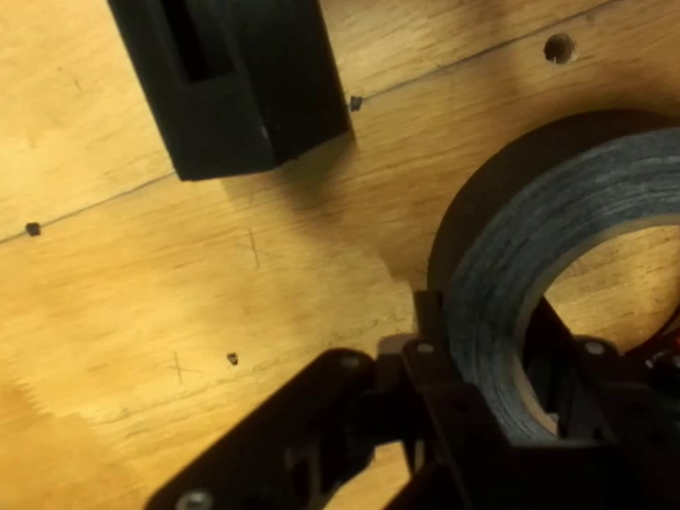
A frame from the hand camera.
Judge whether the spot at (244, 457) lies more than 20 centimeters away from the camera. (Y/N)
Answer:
N
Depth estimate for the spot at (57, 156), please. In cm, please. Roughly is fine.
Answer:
19
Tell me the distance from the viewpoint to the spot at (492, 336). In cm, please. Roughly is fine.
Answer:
15
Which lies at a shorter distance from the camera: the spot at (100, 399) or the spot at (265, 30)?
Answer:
spot at (265, 30)
